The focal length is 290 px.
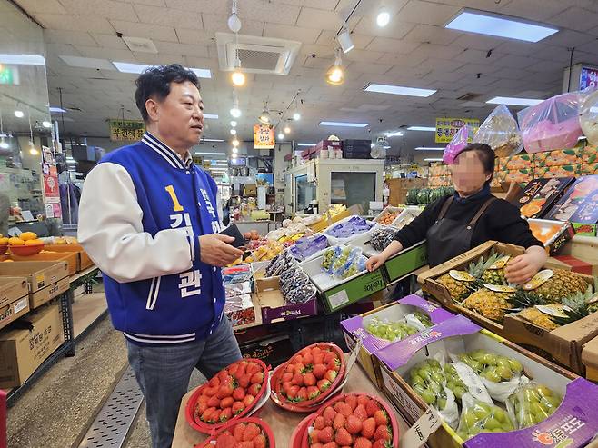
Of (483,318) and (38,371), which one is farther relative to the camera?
(38,371)

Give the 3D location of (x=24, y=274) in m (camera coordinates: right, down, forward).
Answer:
(-2.55, 0.47, 2.73)

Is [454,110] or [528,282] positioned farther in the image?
[454,110]

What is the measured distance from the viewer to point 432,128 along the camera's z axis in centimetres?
1160

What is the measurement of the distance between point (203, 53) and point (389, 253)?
5155 mm

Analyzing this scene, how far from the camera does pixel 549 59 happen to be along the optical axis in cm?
556

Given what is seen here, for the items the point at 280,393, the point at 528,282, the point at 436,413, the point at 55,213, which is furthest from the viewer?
the point at 55,213

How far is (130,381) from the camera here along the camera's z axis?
2701 millimetres

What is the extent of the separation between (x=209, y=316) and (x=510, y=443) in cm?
105

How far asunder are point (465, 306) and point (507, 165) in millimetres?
2234

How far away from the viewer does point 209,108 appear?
8.73 m

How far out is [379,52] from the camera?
5.25 metres

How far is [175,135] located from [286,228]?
319 centimetres

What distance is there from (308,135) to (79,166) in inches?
331

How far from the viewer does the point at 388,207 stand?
400 centimetres

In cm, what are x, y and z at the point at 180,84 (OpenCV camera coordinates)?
(-50, -59, 124)

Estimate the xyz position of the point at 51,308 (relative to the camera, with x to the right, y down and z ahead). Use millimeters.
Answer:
(-2382, 813, 2812)

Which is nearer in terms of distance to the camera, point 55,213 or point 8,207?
point 8,207

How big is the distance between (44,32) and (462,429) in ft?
21.9

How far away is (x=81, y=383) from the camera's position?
8.71 feet

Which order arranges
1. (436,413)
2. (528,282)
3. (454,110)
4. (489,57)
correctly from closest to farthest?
(436,413), (528,282), (489,57), (454,110)

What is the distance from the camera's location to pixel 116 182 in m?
1.04

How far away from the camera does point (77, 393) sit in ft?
8.24
